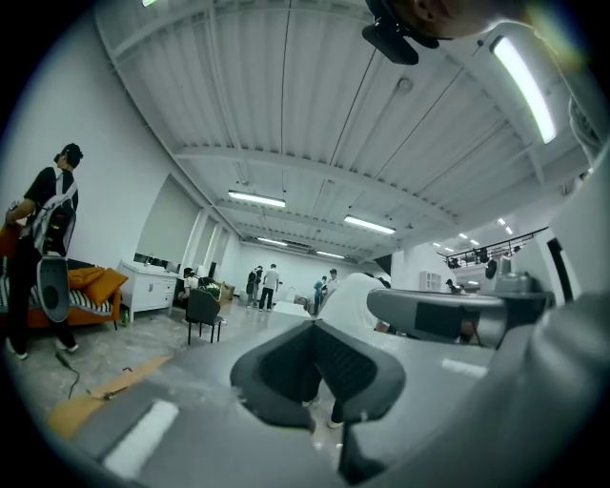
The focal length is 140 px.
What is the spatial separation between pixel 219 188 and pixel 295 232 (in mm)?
2717

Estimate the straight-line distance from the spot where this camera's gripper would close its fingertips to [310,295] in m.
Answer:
5.40

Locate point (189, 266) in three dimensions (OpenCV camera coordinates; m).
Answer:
(-3.075, 0.451, 2.993)

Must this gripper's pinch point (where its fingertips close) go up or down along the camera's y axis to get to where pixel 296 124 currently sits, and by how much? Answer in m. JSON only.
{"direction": "up", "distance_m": 1.513}

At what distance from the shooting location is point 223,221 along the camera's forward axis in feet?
14.10

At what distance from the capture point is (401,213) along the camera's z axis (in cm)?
268.1

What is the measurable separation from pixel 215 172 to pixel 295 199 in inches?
68.93

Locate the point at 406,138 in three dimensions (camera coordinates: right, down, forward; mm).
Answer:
(1097, -1266, 1232)

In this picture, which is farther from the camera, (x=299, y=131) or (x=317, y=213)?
(x=317, y=213)

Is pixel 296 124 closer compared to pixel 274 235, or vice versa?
pixel 296 124

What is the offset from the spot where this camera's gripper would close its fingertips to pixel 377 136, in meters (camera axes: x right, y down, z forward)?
(0.764, -1.348, 1.217)

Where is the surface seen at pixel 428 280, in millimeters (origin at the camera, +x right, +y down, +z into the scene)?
(4079, 1117, 4133)

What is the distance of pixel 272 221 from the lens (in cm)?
437.5

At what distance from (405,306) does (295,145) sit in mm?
2157

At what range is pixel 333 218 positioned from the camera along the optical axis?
3.56 m

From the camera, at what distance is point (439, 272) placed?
4.35 metres

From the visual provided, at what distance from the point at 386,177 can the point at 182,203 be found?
402.8 cm

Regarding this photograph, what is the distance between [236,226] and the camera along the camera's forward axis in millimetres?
4821

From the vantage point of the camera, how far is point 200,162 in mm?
2066

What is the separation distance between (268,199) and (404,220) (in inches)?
115.39

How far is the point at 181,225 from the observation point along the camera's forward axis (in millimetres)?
2641

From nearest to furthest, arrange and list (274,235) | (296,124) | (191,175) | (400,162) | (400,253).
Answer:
1. (296,124)
2. (400,162)
3. (191,175)
4. (400,253)
5. (274,235)

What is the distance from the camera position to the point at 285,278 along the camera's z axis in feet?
17.22

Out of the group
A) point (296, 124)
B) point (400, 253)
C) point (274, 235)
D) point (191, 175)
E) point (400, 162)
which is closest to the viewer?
point (296, 124)

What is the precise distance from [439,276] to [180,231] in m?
8.12

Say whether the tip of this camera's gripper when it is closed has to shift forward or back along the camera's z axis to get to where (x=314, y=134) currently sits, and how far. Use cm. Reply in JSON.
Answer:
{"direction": "forward", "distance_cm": 138.2}

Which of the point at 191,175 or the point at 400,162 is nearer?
the point at 400,162
